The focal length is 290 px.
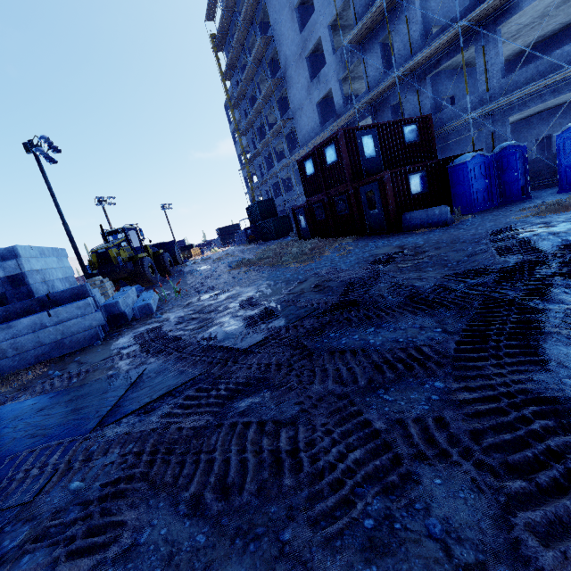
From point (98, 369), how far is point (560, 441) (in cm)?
623

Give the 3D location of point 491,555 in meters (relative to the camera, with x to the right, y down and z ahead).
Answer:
(0.95, 1.24, 1.32)

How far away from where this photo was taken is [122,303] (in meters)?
9.08

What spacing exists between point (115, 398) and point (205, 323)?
324 centimetres

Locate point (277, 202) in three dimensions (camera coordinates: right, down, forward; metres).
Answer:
(-1.14, -12.49, 42.75)

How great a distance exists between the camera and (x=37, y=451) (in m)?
3.08

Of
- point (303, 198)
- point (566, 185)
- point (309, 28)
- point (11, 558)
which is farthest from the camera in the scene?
point (303, 198)

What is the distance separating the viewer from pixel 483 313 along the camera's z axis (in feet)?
11.9

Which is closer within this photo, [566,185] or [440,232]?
[440,232]

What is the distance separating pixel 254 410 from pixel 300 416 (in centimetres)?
58

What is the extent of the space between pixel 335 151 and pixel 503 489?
587 inches

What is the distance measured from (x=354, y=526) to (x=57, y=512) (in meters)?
2.29

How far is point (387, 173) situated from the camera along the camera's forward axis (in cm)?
1180

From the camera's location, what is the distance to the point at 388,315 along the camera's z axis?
173 inches

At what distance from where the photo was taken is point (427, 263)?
691cm

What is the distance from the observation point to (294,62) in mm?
28125

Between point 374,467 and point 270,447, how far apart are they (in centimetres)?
83

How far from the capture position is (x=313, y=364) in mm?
3551

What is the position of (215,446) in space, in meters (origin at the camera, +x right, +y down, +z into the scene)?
(-0.61, 1.41, 2.50)

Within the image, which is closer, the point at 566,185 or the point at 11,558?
the point at 11,558

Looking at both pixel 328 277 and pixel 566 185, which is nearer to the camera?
pixel 328 277

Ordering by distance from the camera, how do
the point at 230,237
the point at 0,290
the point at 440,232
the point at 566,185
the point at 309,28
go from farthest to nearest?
the point at 230,237
the point at 309,28
the point at 566,185
the point at 440,232
the point at 0,290

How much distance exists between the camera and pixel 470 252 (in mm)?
6691
